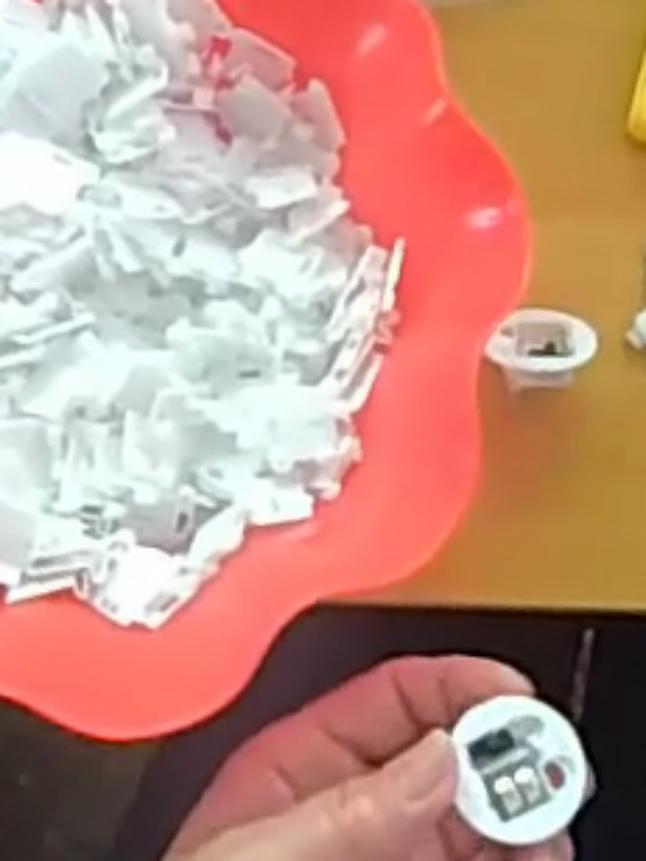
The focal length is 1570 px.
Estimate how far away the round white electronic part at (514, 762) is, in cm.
37.5
